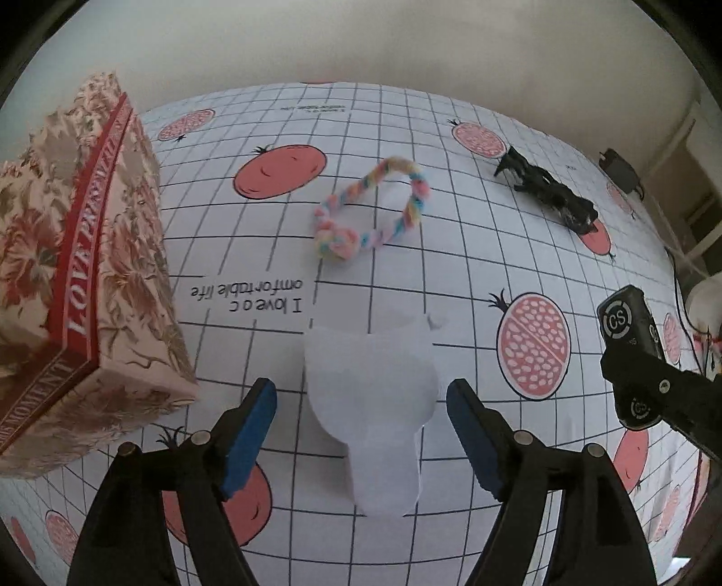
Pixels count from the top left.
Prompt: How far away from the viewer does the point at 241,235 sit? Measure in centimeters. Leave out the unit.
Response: 16

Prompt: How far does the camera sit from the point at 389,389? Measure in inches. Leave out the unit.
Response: 4

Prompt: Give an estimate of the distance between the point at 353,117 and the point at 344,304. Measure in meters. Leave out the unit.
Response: 0.20

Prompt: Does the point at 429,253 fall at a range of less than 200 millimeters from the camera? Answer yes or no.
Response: yes

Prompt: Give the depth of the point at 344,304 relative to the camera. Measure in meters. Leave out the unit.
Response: 0.14

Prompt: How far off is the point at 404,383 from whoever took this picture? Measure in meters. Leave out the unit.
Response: 0.11

